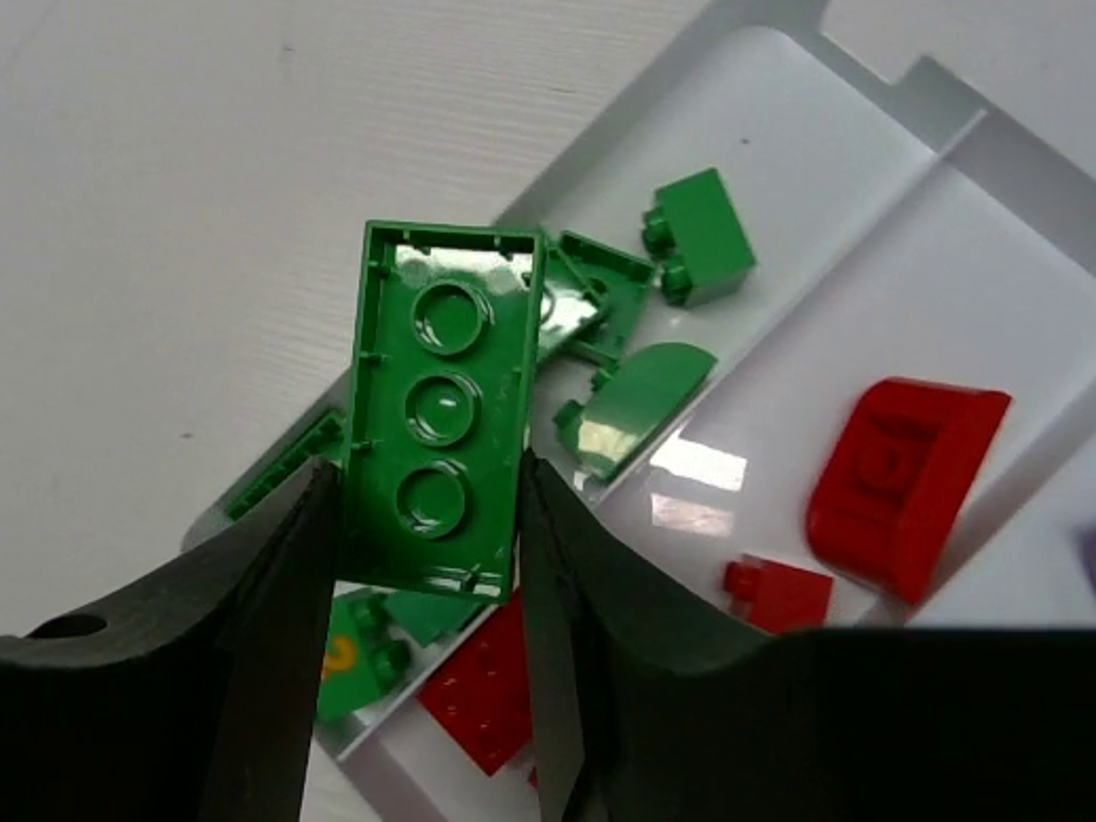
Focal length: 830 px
width of the smooth red curved brick near (904,480): 37 millimetres
the smooth red curved brick near (904,480) longest visible dimension: 59 millimetres
farthest of the white thin-walled plastic tray and the glossy green rectangular plastic brick near (442,398): The white thin-walled plastic tray
